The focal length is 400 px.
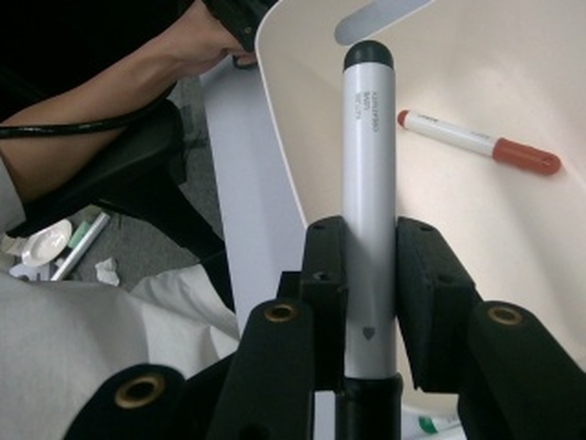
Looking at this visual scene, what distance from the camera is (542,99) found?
293 millimetres

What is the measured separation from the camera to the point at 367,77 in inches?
4.03

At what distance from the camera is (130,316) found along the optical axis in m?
0.448

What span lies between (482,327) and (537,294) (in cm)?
23.9

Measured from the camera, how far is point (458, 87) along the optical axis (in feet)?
1.086

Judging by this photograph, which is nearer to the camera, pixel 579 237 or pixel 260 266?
pixel 579 237

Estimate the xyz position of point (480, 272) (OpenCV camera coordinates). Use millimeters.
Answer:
(136, 38, 276)

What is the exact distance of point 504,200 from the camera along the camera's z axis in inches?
11.10

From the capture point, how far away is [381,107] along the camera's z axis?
0.323ft

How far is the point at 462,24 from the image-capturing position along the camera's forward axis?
0.971 feet

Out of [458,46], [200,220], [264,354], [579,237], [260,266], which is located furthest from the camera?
[200,220]

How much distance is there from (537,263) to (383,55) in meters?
0.224

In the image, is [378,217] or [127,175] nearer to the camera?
[378,217]

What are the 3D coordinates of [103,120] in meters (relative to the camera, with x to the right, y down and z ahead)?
(-0.203, -0.108, 0.447)

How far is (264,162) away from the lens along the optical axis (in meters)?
0.414

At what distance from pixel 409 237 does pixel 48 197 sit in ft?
1.645

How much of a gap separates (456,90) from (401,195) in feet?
0.344
